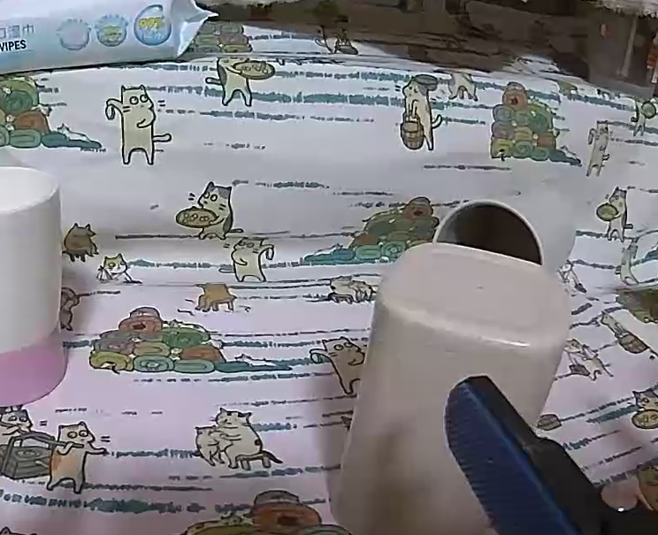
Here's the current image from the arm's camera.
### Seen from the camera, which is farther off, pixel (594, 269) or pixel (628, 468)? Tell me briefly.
Out of pixel (594, 269) and pixel (628, 468), the one further from the camera is pixel (594, 269).

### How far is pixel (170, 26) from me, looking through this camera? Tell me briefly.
Looking through the camera, pixel (170, 26) is about 30.6 cm away.

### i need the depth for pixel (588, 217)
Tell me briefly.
Seen from the camera, pixel (588, 217) lies at a depth of 48.5 cm.

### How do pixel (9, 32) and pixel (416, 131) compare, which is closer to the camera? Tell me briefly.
Of pixel (9, 32) and pixel (416, 131), the camera is closer to pixel (9, 32).

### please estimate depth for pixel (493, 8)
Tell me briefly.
In this image, the depth of pixel (493, 8) is roughly 53.9 cm.

